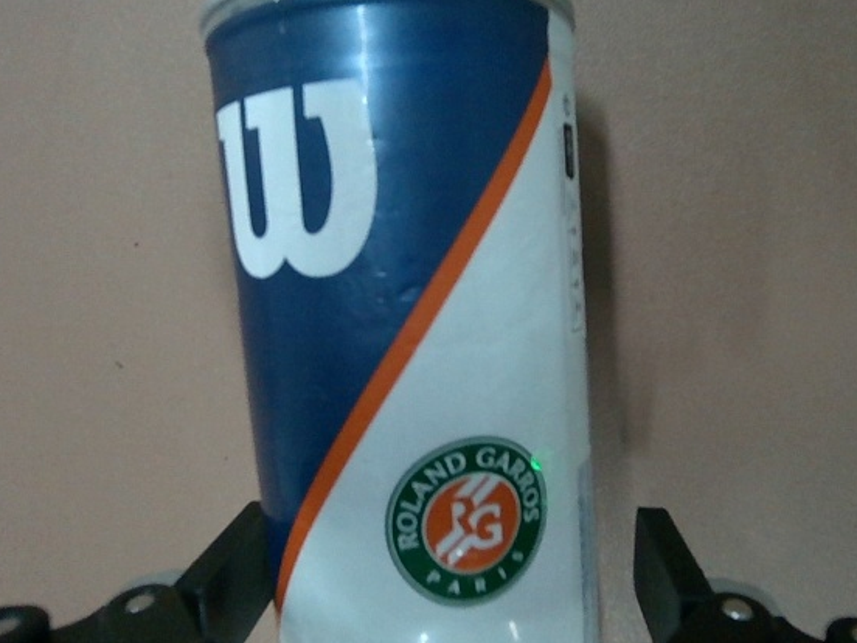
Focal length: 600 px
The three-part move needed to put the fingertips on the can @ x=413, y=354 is 0.4 centimeters left, 6.1 centimeters up and 5.8 centimeters back.
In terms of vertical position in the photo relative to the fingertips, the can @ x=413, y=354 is further up.
